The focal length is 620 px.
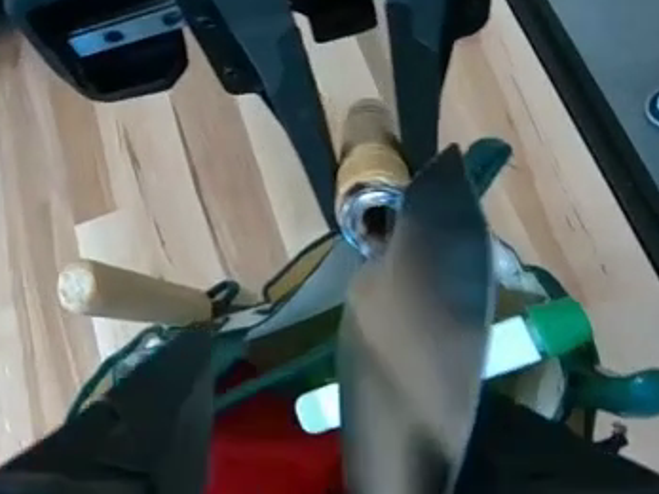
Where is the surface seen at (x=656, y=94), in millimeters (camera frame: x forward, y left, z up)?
(1321, -632, 301)

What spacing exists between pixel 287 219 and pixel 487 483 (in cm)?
32.5

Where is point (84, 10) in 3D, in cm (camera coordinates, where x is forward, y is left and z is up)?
(18.2, 7.6, 7.4)

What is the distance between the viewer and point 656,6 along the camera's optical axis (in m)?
1.385

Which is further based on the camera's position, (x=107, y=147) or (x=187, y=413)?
(x=107, y=147)

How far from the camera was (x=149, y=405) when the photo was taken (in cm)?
7.2

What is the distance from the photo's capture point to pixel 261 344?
0.772ft

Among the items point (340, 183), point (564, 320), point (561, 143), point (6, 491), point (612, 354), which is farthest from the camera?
point (561, 143)

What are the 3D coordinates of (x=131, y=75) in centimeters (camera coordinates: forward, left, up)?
(21.1, 7.0, 6.1)

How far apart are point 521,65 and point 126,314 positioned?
311 millimetres

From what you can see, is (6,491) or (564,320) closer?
(6,491)

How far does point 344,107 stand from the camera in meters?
0.406

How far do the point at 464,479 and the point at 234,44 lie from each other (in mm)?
145

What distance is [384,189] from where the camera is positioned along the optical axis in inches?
5.41

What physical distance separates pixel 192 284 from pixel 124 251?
54mm

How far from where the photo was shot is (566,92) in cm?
39.5

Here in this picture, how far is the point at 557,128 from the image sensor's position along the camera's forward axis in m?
0.387

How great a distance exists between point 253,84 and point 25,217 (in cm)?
27.9

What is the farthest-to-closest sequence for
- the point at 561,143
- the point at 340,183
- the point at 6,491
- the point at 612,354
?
the point at 561,143
the point at 612,354
the point at 340,183
the point at 6,491

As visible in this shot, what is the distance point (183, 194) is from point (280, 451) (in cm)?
21.7

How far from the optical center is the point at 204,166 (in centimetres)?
40.4

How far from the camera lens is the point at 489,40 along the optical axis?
0.410 m
